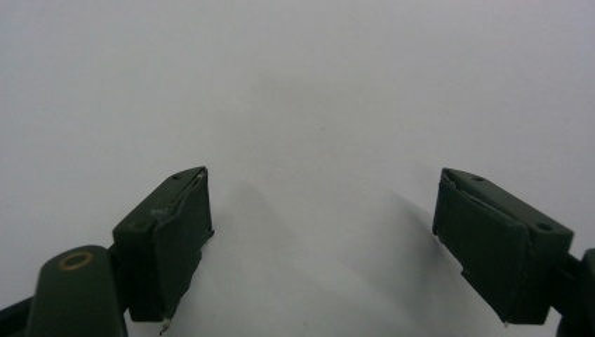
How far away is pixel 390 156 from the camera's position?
122 millimetres

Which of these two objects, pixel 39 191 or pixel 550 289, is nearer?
pixel 550 289

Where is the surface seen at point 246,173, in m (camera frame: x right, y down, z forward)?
(-0.019, 0.002, 0.115)

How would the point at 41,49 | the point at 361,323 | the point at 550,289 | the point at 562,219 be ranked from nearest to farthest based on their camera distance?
the point at 550,289
the point at 361,323
the point at 562,219
the point at 41,49

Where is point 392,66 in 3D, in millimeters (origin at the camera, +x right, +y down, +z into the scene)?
(46, -49, 148)

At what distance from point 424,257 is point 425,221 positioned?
1.3 cm

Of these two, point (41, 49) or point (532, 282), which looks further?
point (41, 49)

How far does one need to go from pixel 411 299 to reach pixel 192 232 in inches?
2.79

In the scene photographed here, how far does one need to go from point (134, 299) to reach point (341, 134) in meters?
0.092

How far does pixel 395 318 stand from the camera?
94mm

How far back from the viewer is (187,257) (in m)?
0.074

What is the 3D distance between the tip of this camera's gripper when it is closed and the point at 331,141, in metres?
0.022

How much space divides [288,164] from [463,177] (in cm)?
6.0

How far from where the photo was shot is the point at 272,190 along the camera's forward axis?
0.370ft

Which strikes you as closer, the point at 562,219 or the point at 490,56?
the point at 562,219

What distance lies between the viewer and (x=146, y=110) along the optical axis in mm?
127

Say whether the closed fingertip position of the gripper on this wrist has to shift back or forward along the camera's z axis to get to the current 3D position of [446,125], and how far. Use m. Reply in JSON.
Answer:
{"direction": "forward", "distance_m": 0.019}

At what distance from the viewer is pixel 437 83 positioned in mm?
144

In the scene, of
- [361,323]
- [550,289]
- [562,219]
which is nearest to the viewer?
[550,289]

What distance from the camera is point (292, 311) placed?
9.3 cm

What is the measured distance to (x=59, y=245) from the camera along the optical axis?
3.90 inches

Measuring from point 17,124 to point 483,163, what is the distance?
7.36 inches

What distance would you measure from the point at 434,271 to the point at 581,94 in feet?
0.400

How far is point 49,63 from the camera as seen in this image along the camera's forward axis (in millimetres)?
137

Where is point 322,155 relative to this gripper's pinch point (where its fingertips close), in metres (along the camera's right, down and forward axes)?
(0.001, -0.012, 0.009)

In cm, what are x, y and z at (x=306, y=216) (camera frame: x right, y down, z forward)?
(0.3, 1.7, 10.8)

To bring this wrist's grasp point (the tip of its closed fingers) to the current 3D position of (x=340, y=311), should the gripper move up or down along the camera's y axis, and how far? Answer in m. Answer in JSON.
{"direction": "down", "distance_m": 0.038}
